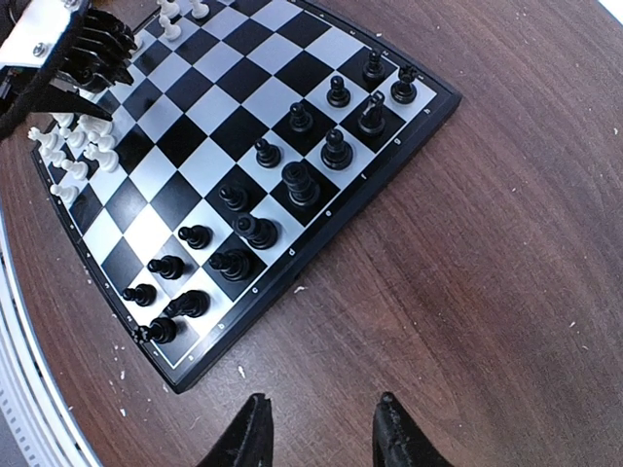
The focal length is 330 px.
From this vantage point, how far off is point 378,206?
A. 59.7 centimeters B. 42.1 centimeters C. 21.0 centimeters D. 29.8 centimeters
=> C.
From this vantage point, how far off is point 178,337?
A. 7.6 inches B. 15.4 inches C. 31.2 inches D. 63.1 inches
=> A.
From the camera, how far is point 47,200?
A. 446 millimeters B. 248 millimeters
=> B.
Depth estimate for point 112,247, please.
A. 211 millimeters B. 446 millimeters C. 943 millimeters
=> A.
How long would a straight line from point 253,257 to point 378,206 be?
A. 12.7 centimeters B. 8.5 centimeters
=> B.
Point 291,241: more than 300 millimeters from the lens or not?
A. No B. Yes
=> A.
